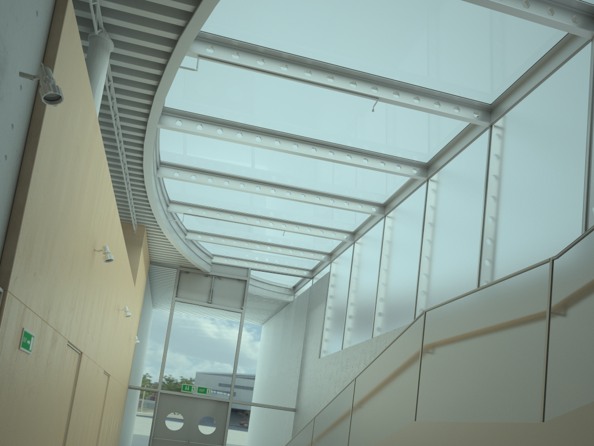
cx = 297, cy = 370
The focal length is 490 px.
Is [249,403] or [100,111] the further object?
[249,403]

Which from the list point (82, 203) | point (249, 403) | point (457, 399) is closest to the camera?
point (457, 399)

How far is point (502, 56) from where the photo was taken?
580cm

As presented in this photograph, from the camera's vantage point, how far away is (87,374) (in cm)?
638

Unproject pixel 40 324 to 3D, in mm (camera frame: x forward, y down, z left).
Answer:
(3855, -362, 2003)

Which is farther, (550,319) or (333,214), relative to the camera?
(333,214)

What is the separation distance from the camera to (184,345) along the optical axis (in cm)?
1382

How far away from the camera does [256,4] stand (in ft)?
17.3

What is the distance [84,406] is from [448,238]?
18.8ft

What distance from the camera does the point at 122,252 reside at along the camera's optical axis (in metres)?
7.86

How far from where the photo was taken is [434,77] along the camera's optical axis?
623cm

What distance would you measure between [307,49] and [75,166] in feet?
11.1

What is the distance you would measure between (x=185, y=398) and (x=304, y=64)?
31.0 feet

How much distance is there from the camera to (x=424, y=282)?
314 inches

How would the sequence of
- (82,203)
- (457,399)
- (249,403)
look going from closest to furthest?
1. (457,399)
2. (82,203)
3. (249,403)

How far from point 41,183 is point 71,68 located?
97 cm

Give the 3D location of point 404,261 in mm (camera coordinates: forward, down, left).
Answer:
(8826, -1951, -1927)

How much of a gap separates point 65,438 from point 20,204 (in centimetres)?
332

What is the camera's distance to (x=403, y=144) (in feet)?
25.6

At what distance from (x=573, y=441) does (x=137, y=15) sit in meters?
5.58

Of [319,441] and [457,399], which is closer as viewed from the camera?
[457,399]

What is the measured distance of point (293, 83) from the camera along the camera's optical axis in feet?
21.4

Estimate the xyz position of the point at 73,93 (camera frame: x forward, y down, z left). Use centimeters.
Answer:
(373, -210, 169)
